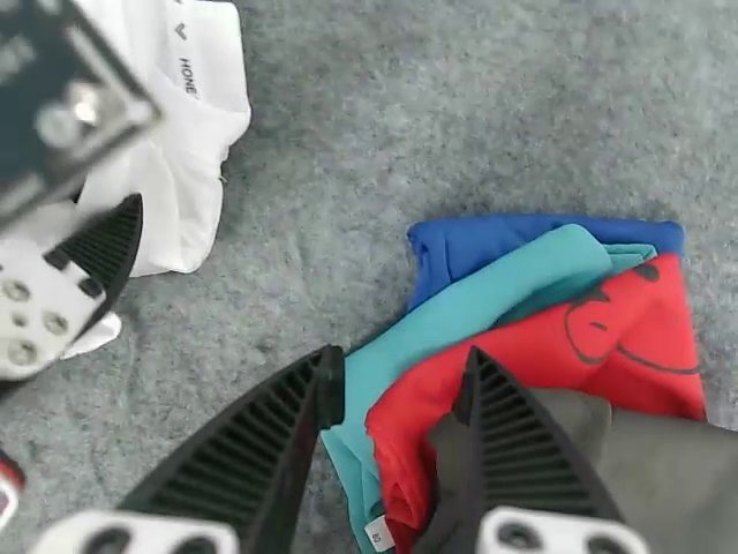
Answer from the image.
Prompt: Please tell me the depth of the blue shirt at 496,240 as seen from the camera. Report lengths in cm. Format: JSON
Response: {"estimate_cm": 23.2}

Prompt: Please tell me the depth of the grey shirt at 669,462 as seen from the camera. Report lengths in cm. Format: JSON
Response: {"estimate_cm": 20.3}

Prompt: Please tell me the depth of the red shirt at 577,346 as seen from the camera. Report lengths in cm. Format: JSON
Response: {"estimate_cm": 20.4}

Prompt: Please tell me the depth of the teal shirt at 484,300 as seen from the camera. Report lengths in cm. Format: JSON
Response: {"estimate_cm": 21.1}

